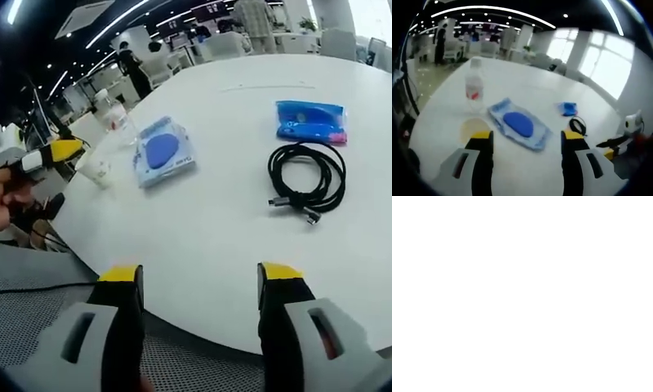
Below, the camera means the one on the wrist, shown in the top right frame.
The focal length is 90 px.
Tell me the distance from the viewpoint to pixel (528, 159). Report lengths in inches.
7.0 in

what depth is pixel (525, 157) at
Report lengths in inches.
7.3 in

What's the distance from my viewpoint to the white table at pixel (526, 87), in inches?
20.8 in

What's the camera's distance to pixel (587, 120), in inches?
16.7 in

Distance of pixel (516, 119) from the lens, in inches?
10.8 in

